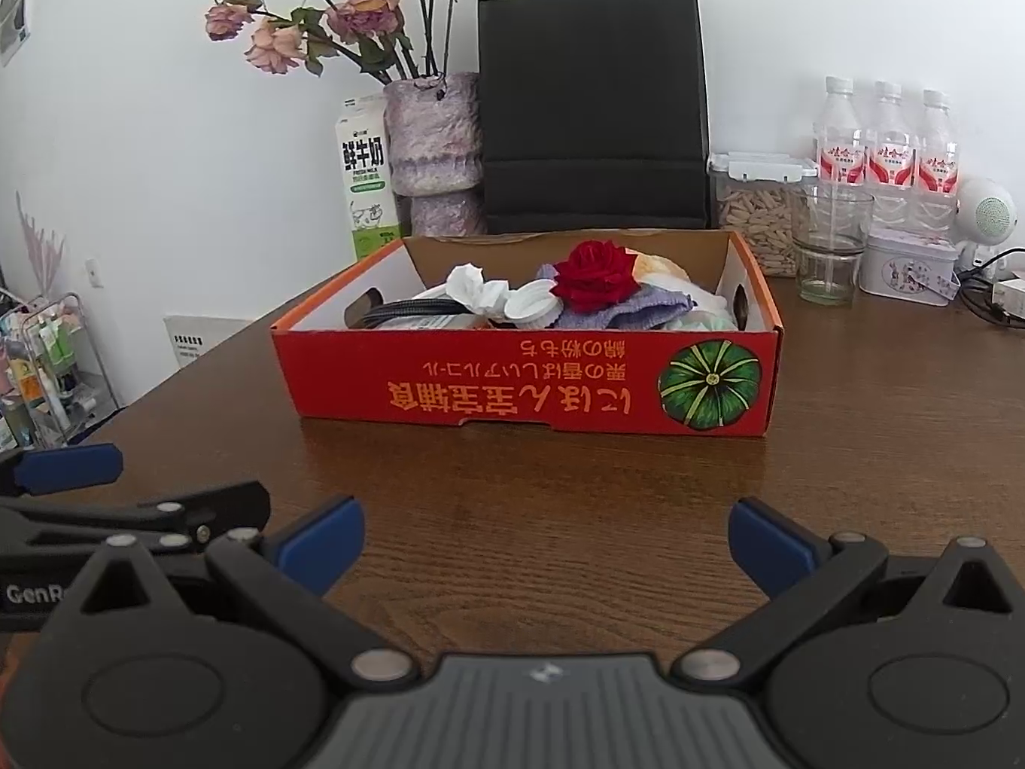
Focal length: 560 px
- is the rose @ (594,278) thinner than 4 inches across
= yes
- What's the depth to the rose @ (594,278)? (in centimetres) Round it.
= 35
